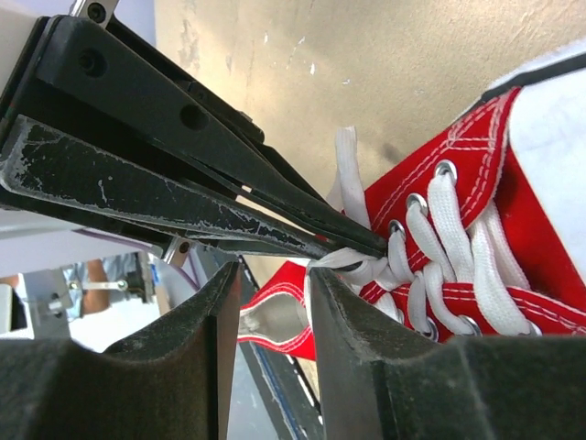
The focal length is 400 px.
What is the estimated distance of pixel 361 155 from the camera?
0.221 m

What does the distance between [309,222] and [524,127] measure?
7.0 centimetres

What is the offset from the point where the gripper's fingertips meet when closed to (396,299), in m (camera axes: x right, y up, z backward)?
(0.046, -0.012, -0.001)

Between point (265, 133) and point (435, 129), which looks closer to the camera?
point (435, 129)

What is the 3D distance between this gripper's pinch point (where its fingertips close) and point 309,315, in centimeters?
4.7

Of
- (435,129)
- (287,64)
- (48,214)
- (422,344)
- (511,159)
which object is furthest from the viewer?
(287,64)

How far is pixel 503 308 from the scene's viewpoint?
106 millimetres

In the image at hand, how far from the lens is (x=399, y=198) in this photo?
0.138 m

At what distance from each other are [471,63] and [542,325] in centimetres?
9.9

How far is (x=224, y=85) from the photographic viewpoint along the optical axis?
1.280 feet

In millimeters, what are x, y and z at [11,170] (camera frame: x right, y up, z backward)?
(-79, 14, -108)

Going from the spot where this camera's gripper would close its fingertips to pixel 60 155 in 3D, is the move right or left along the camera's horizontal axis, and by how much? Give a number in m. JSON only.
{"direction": "left", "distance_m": 0.061}

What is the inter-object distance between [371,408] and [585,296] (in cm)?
6.9

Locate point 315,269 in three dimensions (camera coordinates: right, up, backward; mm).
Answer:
(7, -16, -133)

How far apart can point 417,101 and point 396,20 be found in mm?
38

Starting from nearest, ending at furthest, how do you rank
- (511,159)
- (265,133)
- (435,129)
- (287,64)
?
(511,159) → (435,129) → (287,64) → (265,133)

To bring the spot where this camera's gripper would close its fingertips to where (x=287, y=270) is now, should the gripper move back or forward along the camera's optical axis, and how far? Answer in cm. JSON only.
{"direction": "forward", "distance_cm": 5.6}

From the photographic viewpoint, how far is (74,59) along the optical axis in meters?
0.110

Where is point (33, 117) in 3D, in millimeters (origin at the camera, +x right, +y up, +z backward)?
(-77, 30, -115)

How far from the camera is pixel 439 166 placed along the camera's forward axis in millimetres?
119

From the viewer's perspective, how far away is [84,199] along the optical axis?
4.73 inches

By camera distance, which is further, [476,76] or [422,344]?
[476,76]

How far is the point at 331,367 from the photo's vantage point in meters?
0.089

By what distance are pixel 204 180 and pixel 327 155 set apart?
12.7 centimetres

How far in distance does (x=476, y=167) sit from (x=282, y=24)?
0.688ft

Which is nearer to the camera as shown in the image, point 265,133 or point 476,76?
point 476,76

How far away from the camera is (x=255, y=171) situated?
0.442ft
